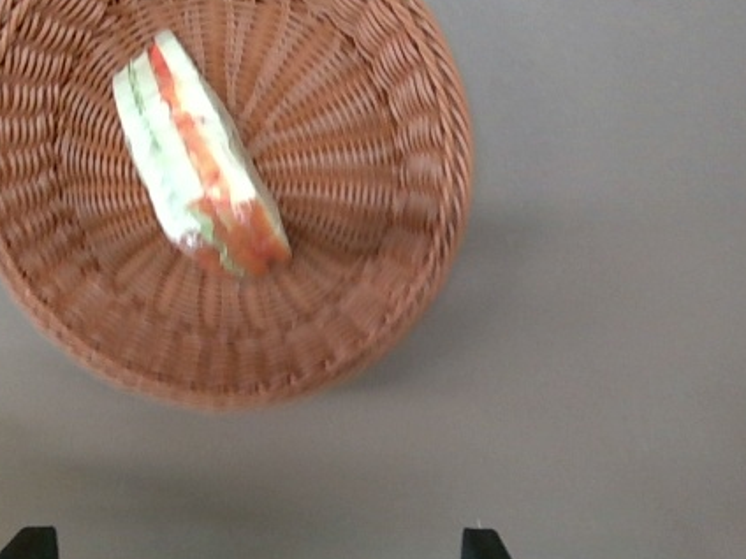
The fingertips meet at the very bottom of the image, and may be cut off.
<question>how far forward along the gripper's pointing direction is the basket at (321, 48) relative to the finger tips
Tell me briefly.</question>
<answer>0.273 meters along the approach axis.</answer>
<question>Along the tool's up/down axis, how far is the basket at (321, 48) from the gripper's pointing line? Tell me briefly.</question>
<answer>Go 0.171 meters up.</answer>
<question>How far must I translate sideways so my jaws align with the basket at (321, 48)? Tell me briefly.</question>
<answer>Just about 0.017 meters right.</answer>
